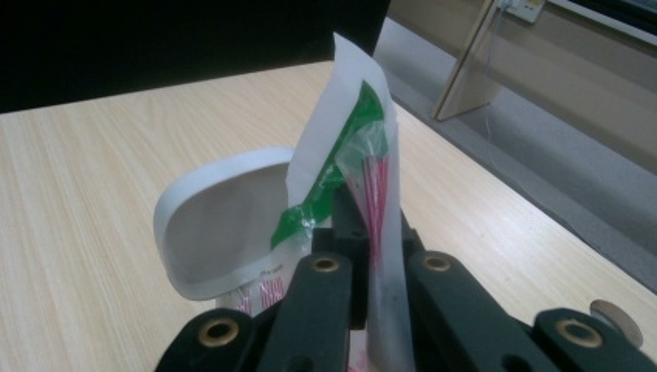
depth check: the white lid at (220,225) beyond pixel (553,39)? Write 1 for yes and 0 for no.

0

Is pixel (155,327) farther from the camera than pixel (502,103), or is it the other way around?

pixel (502,103)

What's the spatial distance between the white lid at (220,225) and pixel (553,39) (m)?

1.62 m

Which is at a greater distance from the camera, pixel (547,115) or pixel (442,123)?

pixel (547,115)

